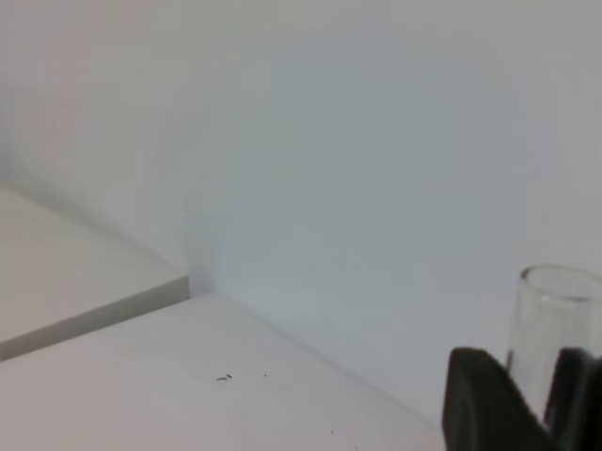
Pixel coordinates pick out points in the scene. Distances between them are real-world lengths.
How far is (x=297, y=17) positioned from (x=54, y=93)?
404 millimetres

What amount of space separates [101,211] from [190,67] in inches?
11.01

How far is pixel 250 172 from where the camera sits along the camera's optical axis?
49.7cm

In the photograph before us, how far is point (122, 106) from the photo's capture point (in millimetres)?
604

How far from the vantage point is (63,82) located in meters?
0.668

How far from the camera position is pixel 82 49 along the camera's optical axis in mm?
617

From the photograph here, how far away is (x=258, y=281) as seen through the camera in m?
0.534

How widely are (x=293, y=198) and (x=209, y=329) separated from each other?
151 millimetres

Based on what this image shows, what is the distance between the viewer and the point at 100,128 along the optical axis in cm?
64.8

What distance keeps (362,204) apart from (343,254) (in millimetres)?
47

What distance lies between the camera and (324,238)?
0.455 m

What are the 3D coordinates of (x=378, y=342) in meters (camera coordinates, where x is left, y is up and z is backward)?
(-0.068, -0.077, -0.441)

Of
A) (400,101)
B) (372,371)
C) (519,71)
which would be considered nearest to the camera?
(519,71)

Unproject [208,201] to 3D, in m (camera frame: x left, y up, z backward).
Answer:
(0.080, 0.040, -0.553)

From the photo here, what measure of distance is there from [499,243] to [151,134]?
1.228ft

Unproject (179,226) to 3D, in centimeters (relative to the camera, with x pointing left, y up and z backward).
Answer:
(11.8, 1.6, -60.3)

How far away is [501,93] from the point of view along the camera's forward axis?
0.321 meters

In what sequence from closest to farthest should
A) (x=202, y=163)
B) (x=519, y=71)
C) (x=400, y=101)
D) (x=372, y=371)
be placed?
(x=519, y=71)
(x=400, y=101)
(x=372, y=371)
(x=202, y=163)

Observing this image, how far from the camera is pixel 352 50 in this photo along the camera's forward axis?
0.385 metres

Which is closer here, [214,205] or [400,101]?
[400,101]

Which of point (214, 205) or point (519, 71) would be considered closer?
point (519, 71)

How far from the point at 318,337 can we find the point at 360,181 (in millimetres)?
150
